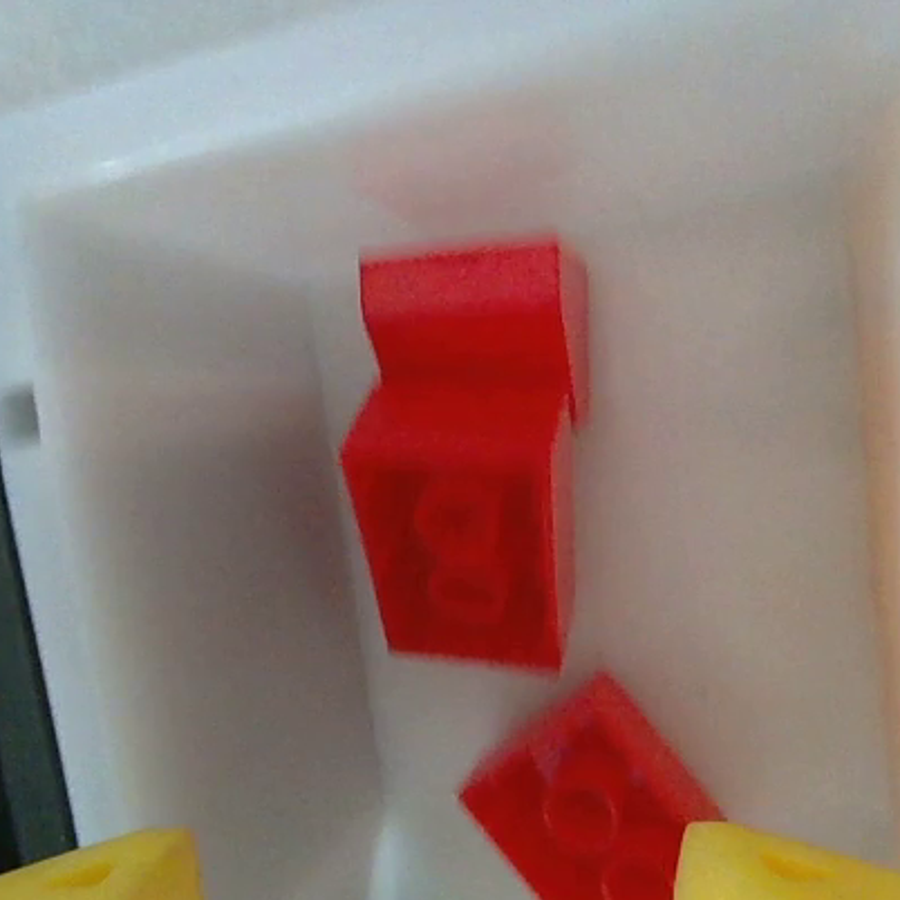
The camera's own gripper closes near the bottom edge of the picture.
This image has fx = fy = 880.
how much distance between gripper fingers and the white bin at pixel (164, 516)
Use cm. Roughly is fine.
7 cm
